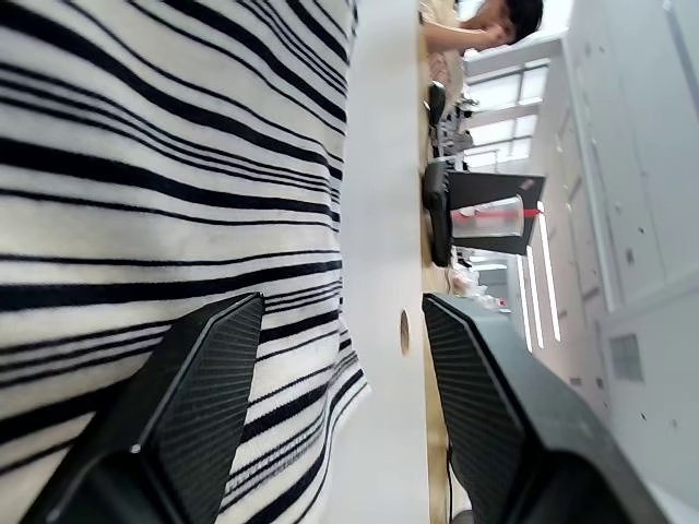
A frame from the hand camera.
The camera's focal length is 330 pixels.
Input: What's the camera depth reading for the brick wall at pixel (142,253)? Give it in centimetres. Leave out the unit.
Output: no brick wall in this image
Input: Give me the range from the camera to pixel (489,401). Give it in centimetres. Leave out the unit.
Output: 6.2
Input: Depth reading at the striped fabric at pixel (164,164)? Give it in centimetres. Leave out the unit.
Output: 8.6
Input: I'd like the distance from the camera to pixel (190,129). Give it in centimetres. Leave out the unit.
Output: 9.4
